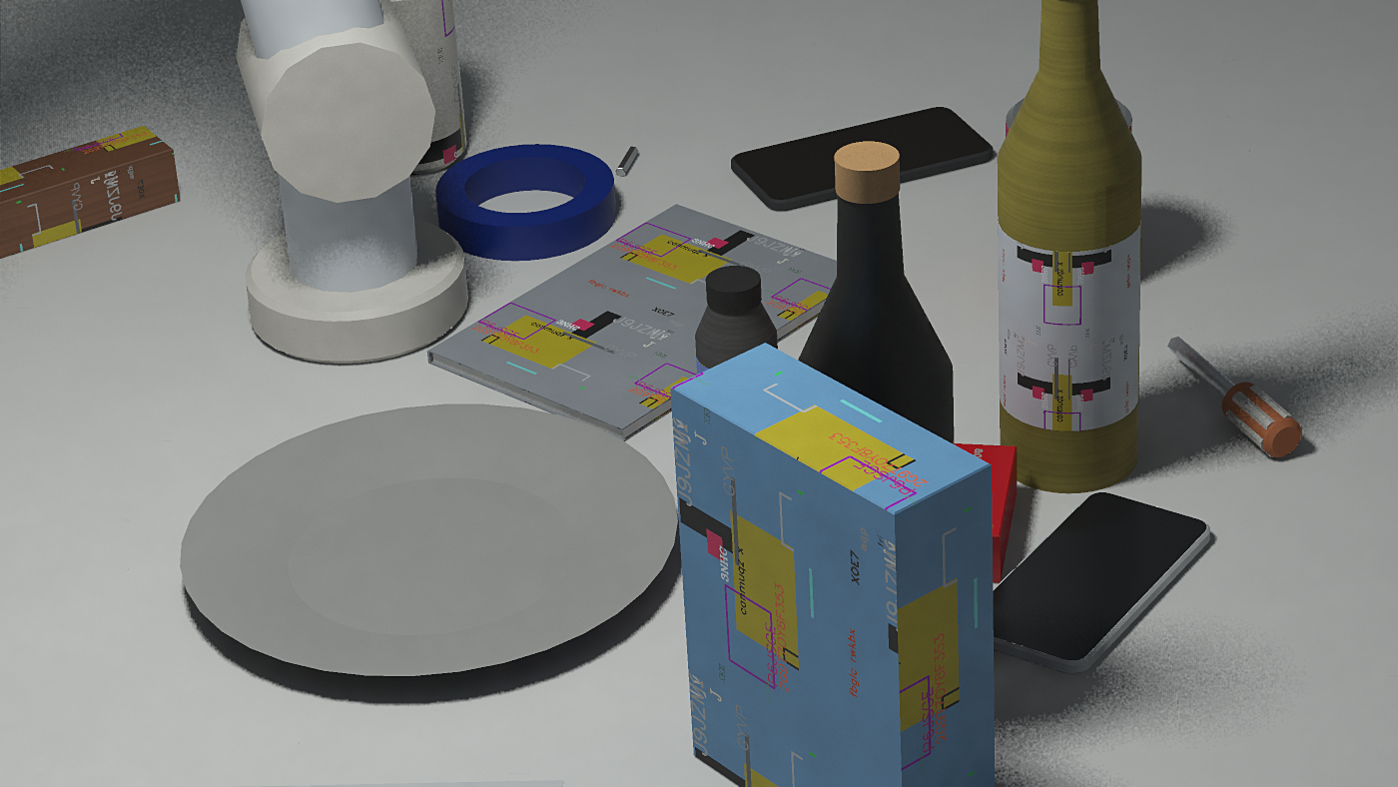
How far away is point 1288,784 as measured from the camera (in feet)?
5.67

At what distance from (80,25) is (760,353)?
1.02 metres

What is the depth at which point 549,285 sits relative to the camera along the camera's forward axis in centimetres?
217.4

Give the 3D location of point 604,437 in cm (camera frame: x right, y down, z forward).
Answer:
(-5.3, 2.5, 200.2)

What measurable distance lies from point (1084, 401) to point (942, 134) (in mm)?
430

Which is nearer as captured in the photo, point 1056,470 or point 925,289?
point 1056,470

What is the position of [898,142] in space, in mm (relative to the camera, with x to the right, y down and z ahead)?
(128, -162, 2316)

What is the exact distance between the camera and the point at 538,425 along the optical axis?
6.626 ft

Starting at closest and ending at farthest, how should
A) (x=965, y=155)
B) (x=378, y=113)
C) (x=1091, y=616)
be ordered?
(x=1091, y=616), (x=378, y=113), (x=965, y=155)

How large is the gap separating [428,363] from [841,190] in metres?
0.52

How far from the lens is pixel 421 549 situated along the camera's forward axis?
193.8 cm

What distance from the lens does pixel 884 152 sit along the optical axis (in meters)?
1.66

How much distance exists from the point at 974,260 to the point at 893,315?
1.702 feet

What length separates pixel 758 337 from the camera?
6.407 ft

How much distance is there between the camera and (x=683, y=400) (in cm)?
165.9

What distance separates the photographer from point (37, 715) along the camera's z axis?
183.0 centimetres

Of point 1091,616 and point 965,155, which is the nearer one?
point 1091,616
